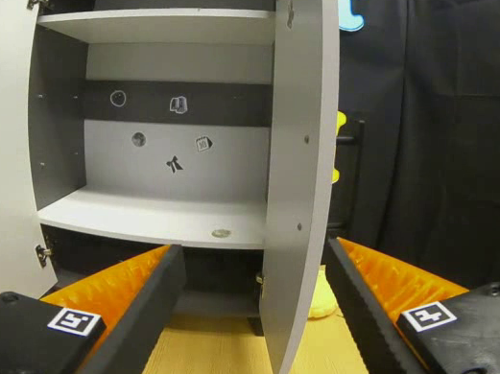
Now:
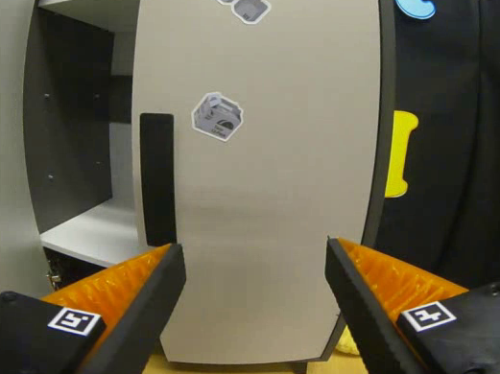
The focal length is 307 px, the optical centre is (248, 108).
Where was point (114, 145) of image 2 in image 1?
[88, 138]
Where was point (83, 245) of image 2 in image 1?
[75, 220]
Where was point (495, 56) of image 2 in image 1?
[419, 62]
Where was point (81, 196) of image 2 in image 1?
[63, 180]
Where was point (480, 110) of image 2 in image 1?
[404, 109]
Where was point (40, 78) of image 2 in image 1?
[37, 82]
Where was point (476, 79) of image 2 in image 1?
[401, 82]
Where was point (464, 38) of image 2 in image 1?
[390, 47]
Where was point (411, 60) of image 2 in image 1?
[340, 67]
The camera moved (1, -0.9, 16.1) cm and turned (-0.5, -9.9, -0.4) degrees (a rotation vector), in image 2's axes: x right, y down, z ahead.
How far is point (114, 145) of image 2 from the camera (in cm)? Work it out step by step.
Match in image 1: (88, 138)
Lens distortion: too large to triangulate
Estimated depth ≈ 66.6 cm
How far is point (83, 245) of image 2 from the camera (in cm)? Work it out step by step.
Match in image 1: (75, 220)
Lens distortion: too large to triangulate
Estimated depth ≈ 40.8 cm
